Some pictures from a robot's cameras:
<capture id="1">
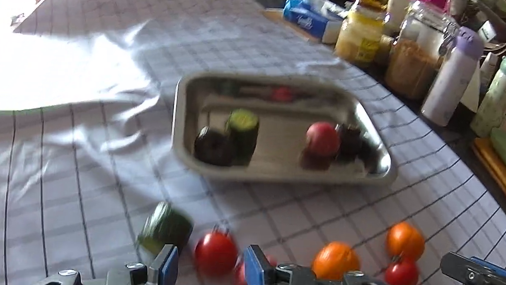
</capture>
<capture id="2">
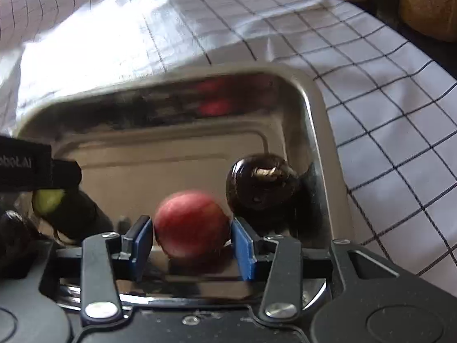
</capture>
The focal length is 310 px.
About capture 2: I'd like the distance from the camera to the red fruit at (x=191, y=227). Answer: 12.8 cm
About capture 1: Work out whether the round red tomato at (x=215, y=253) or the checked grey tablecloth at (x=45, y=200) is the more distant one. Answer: the checked grey tablecloth
